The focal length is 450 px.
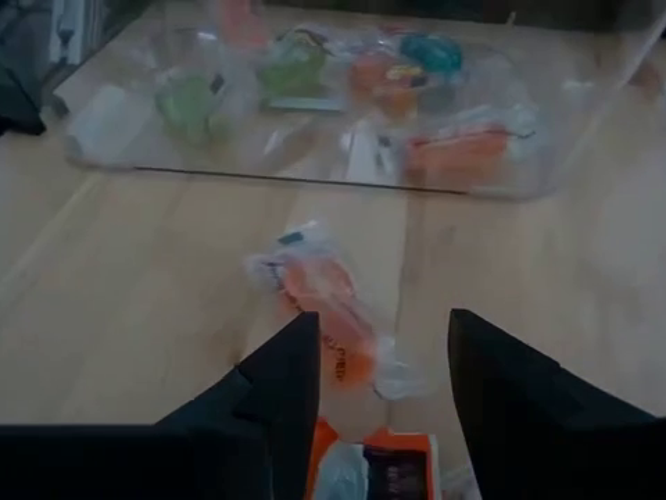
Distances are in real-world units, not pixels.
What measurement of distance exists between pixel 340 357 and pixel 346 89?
0.15m

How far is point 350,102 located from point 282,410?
0.19 m

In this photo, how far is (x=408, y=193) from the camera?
0.627 feet

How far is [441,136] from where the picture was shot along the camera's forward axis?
0.20 meters

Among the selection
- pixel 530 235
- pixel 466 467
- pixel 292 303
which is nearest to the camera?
pixel 466 467

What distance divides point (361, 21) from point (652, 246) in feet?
0.75

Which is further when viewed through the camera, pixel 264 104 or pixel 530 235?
pixel 264 104

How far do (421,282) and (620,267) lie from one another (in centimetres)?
7.6

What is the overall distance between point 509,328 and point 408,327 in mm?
33

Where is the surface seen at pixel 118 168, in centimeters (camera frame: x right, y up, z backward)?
(-9.5, 3.6, -19.9)

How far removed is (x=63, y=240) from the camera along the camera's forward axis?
6.71 inches

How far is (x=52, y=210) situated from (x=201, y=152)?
6.6 centimetres

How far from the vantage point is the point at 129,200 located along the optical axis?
0.19 meters

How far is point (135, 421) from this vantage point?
0.12 meters

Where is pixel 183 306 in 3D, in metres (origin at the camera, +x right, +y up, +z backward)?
(-0.050, -0.019, -0.151)

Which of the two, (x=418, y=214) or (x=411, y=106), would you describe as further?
(x=411, y=106)

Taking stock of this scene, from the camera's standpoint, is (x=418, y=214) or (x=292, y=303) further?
(x=418, y=214)

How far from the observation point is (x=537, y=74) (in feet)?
0.86

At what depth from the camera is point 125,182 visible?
19.3 cm

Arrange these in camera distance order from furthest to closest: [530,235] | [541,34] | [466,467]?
[541,34]
[530,235]
[466,467]

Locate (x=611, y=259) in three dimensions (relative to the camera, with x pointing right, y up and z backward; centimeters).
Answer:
(10.4, -0.3, -16.8)

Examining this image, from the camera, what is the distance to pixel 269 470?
6.2 cm

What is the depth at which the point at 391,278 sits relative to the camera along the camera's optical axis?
161mm
